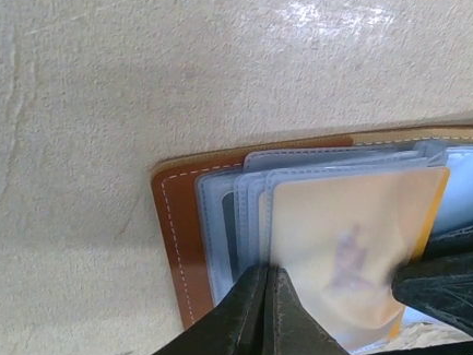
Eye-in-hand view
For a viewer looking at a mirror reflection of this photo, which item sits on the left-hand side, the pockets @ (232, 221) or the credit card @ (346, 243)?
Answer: The credit card
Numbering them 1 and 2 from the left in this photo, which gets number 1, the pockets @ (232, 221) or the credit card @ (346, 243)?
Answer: The pockets
